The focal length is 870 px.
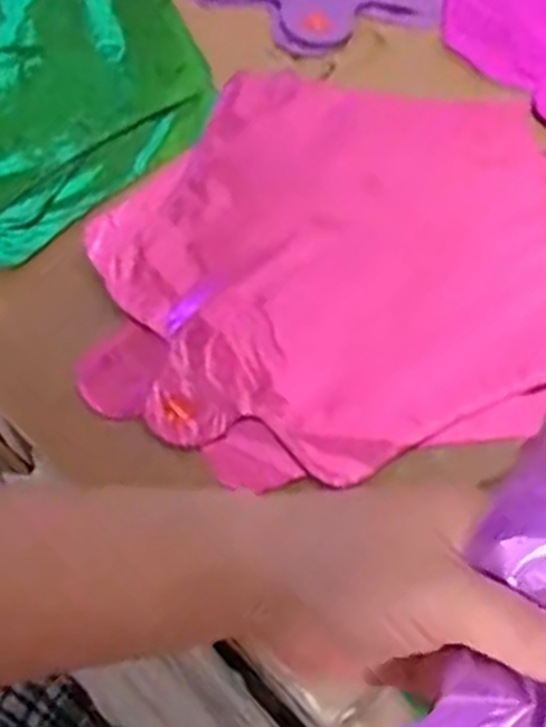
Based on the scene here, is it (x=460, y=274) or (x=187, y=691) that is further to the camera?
(x=187, y=691)

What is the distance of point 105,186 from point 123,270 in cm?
5.5

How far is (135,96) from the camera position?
490 mm

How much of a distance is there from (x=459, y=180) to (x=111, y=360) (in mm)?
208

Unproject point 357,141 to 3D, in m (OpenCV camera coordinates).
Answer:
(0.045, -0.122, 0.483)

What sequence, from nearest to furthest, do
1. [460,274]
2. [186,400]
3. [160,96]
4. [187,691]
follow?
[186,400]
[460,274]
[160,96]
[187,691]

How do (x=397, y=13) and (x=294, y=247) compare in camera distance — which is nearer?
(x=294, y=247)

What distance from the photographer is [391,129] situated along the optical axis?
19.18 inches

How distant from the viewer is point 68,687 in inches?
21.87

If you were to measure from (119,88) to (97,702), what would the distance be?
1.253 ft

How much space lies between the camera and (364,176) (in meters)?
0.472

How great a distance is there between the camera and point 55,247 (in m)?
0.440

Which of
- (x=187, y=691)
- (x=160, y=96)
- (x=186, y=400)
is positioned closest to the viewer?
(x=186, y=400)

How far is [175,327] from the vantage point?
421mm

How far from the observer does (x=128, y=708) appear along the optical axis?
0.564 m

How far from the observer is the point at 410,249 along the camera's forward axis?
0.450m

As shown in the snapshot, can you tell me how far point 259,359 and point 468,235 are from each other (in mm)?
129

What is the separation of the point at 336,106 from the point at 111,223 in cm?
14.9

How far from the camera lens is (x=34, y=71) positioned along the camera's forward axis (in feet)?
1.621

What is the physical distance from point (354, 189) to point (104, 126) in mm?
142

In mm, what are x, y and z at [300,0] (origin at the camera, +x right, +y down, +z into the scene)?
(16, -220, 529)

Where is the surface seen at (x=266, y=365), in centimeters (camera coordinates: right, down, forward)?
(-0.4, 0.1, 41.4)

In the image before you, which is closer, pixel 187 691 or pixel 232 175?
pixel 232 175
